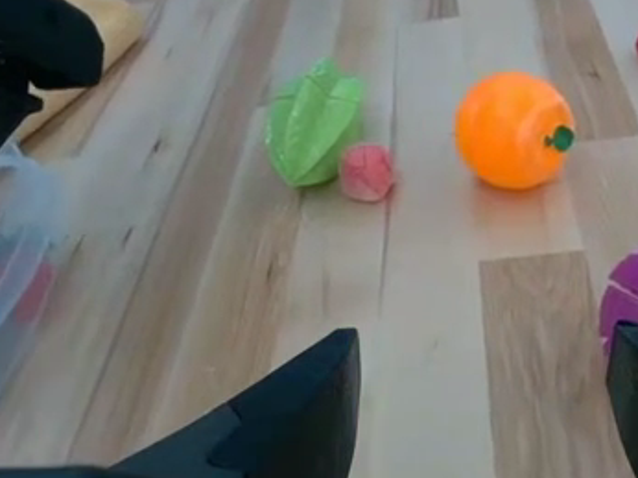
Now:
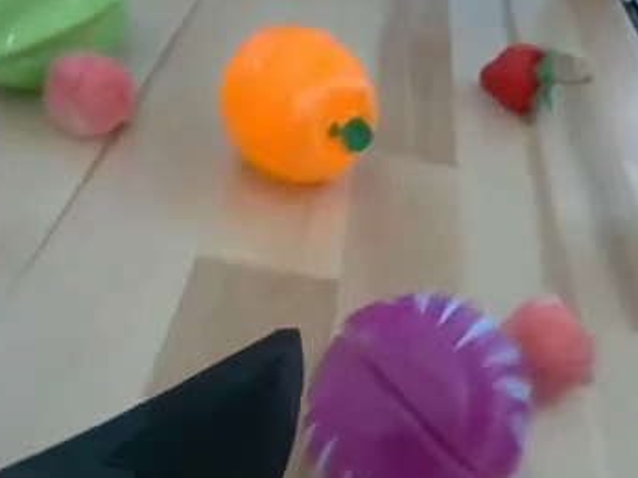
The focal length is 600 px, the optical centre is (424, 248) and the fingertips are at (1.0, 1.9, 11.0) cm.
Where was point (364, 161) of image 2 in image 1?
[570, 154]
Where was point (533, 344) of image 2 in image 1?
out of view
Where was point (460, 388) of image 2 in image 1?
out of view
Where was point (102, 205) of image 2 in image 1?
[404, 245]
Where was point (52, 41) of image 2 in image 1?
[335, 144]
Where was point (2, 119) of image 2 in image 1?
[319, 206]
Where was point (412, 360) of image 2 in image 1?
out of view
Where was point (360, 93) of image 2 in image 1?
[558, 107]
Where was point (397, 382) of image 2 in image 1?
out of view
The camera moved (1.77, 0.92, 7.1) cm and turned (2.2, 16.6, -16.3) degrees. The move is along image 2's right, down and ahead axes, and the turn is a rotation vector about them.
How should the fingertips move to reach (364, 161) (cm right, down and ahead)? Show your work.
In image 1: (570, 154)
Lens distortion: small
Corrected for the turn = (570, 154) rotated by (-2.2, -16.6, 16.3) degrees = (412, 199)
Shift in x = 412 - 364 = 48 px
Pixels from centre = 412 - 424 = -12 px
Depth = (focal length × move right - pixels from centre × move ahead) / shift = (600 × 1.77 - (-12) × 7.1) / 48 = (1062 - (-85.2)) / 48 = 1147.2 / 48 = 23.9 cm
Right of the camera = (x - centre x) × depth / focal length = (364 - 424) × 23.9 / 600 = -2.4 cm
Down from the camera = (y - centre y) × depth / focal length = (161 - 248) × 23.9 / 600 = -3.5 cm
Offset = (right, down, depth) - fingertips = (-2.4, -3.5, 23.9) - (1.0, 1.9, 11.0) = (-3.4, -5.4, 12.9) cm
Is that point where the fingertips would close? no
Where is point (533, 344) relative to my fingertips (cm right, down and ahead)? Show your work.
In image 1: out of view, so can't triangulate
Depth ≈ 17.7 cm
Right of the camera = (x - centre x) × depth / focal length = (533 - 424) × 17.7 / 600 = 3.2 cm
Down from the camera = (y - centre y) × depth / focal length = (344 - 248) × 17.7 / 600 = 2.8 cm
Offset = (right, down, depth) - fingertips = (3.2, 2.8, 17.7) - (1.0, 1.9, 11.0) = (2.2, 0.9, 6.7) cm
Is that point where the fingertips would close? no
